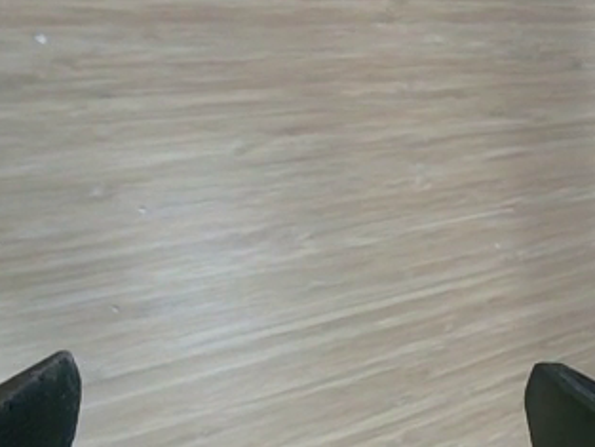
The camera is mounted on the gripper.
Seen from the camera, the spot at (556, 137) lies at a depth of 44.5 cm.
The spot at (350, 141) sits 36.9 cm from the camera.
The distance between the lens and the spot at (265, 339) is 34.9 cm.
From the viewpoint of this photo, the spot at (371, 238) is 37.8 cm away.
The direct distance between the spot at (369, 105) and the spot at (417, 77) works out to 3.4 cm.
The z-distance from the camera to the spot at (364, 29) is 37.0 cm.
